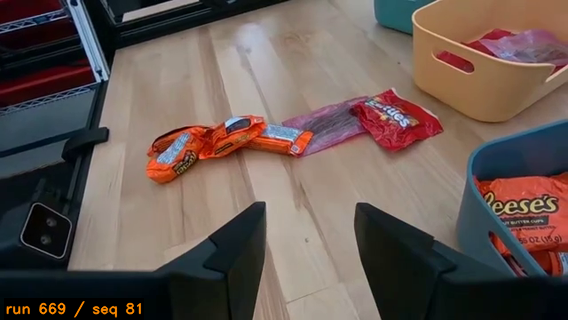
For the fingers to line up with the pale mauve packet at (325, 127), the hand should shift 3.4 centimetres to the right.
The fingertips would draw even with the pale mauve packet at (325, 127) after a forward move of 22.4 centimetres.
